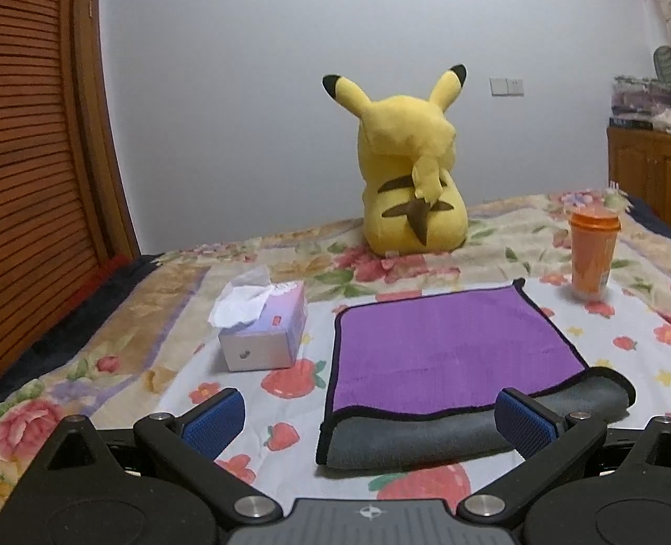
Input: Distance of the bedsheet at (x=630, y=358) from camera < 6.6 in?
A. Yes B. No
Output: B.
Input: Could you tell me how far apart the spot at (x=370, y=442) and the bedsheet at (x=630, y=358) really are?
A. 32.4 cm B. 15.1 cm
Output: A.
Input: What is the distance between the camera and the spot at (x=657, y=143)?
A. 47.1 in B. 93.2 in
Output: A.
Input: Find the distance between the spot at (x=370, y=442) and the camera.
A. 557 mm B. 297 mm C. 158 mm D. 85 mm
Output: B.
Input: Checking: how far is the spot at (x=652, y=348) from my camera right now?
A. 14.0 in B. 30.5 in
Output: A.
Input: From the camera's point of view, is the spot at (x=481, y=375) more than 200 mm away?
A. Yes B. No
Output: A.
